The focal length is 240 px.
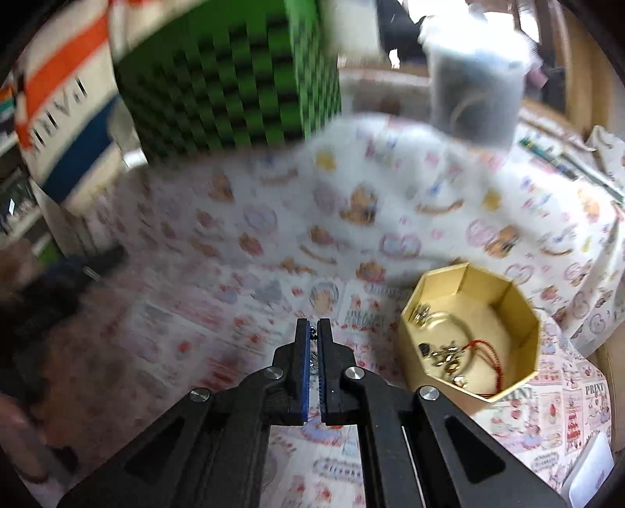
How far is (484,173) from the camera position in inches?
5.09

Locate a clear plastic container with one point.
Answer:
(473, 78)

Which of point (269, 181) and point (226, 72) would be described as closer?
point (226, 72)

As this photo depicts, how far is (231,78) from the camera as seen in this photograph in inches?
4.59

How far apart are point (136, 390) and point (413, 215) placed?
11.36 inches

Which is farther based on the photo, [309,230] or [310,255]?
[310,255]

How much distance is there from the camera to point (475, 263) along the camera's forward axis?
18.3cm

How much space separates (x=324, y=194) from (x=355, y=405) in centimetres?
15.8

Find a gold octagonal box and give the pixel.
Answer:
[516, 352]

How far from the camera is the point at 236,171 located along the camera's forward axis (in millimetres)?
196

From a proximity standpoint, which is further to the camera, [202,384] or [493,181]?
[202,384]

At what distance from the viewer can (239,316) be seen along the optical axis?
0.716ft

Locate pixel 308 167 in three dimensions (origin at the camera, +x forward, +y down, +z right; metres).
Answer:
(0.175, -0.074, -0.003)

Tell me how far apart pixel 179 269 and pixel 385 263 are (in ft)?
0.814

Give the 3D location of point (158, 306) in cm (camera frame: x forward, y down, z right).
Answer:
(22.9, 4.9, -17.6)

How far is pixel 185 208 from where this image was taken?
246mm

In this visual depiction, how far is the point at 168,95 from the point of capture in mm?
130

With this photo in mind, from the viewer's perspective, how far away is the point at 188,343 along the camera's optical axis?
0.638 feet

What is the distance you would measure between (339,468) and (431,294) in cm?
16.7
